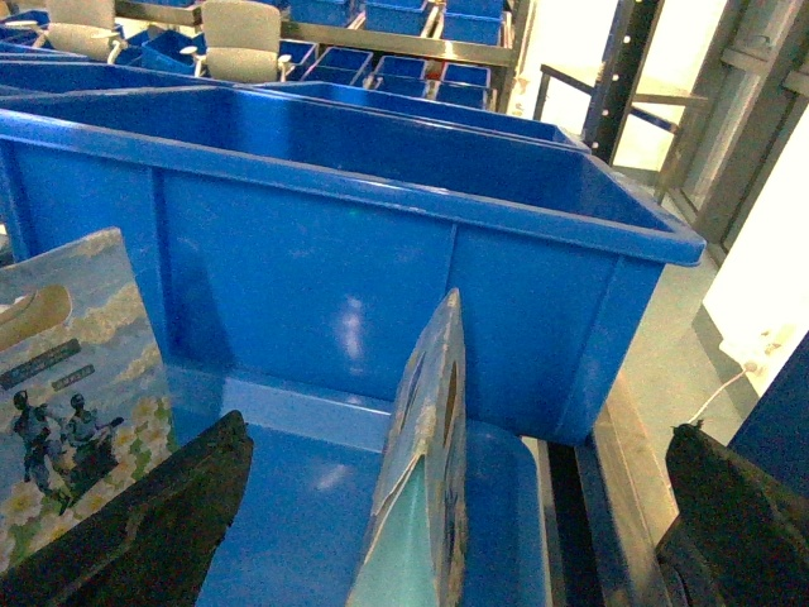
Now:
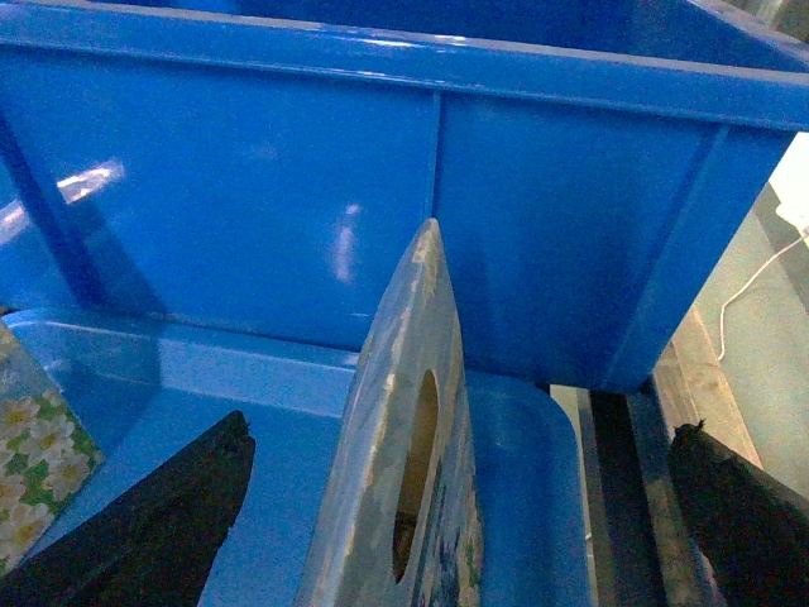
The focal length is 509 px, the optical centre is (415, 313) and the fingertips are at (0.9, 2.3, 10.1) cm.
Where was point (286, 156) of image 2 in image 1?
[336, 253]
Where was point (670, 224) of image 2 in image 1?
[595, 315]
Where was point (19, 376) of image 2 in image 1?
[155, 381]
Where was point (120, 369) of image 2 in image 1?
[194, 400]
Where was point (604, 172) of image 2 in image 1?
[555, 280]
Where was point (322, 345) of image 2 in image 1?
[335, 389]
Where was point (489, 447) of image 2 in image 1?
[474, 474]
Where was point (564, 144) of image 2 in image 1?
[531, 257]
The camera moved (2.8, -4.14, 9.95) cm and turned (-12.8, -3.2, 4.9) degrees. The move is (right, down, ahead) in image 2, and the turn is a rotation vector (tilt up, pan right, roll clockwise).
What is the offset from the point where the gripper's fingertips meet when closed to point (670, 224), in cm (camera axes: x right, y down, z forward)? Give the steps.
Match in image 1: (595, 315)
Lens distortion: small
Corrected for the turn = (595, 315) rotated by (12.8, 3.2, -4.9) degrees = (628, 181)
Disparity in y = 181 − 224 = -43 px
Pixels from centre = 181 − 313 = -132 px
Depth = (focal length × move down − pixels from centre × move ahead) / disparity = (509 × (-4.14) − (-132) × 9.95) / (-43) = (-2107.26 − (-1313.4)) / (-43) = -793.86 / (-43) = 18.5 cm
Right of the camera = (x − centre x) × depth / focal length = (670 − 415) × 18.5 / 509 = 9.3 cm
Down from the camera = (y − centre y) × depth / focal length = (224 − 313) × 18.5 / 509 = -3.2 cm
Offset = (right, down, depth) − fingertips = (9.3, -3.2, 18.5) − (0.9, 2.3, 10.1) = (8.4, -5.5, 8.4) cm
Between the fingers? no
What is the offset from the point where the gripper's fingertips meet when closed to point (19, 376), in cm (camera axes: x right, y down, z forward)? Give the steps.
Match in image 1: (155, 381)
Lens distortion: small
Corrected for the turn = (155, 381) rotated by (12.8, 3.2, -4.9) degrees = (194, 287)
Disparity in x = 194 − 19 = 175 px
Pixels from centre = 194 − 415 = -221 px
Depth = (focal length × move right − pixels from centre × move ahead) / disparity = (509 × 2.8 − (-221) × 9.95) / 175 = (1425.2 − (-2198.95)) / 175 = 3624.15 / 175 = 20.7 cm
Right of the camera ≈ -16.3 cm
Down from the camera ≈ 2.6 cm
Offset = (right, down, depth) − fingertips = (-16.3, 2.6, 20.7) − (0.9, 2.3, 10.1) = (-17.2, 0.3, 10.6) cm
Between the fingers? no
